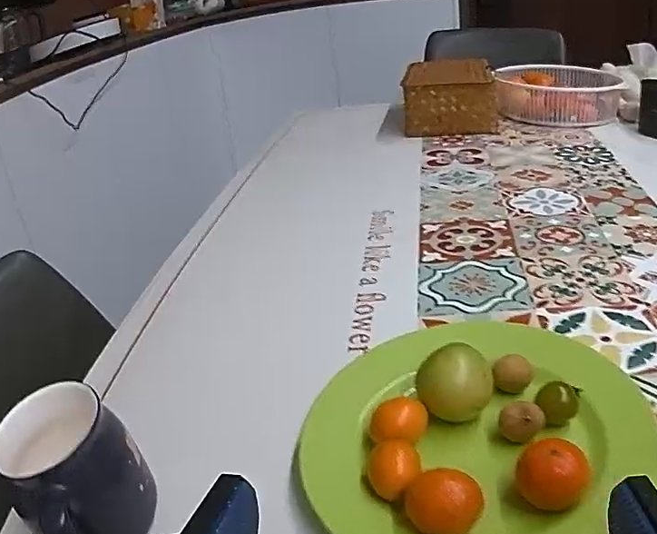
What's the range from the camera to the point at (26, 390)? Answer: Around 17.8 inches.
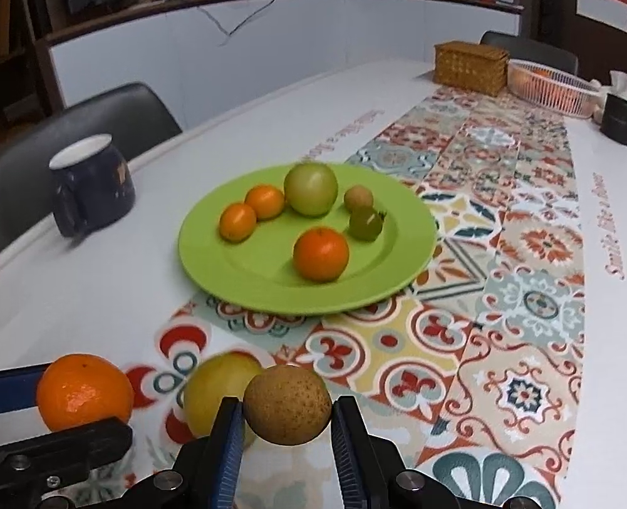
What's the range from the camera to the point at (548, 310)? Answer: Around 10.4 inches.
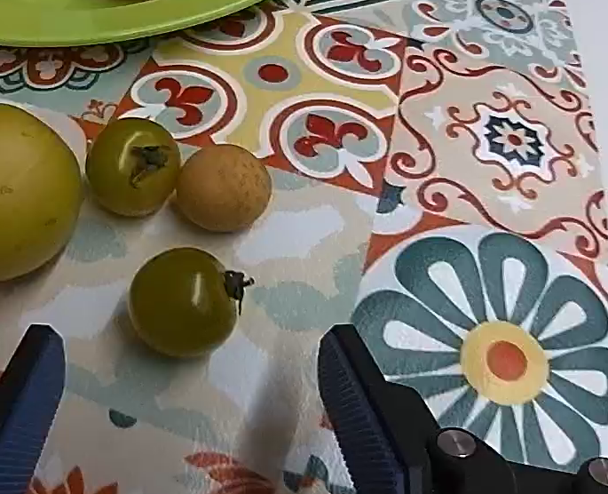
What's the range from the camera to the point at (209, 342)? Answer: Around 5.2 inches.
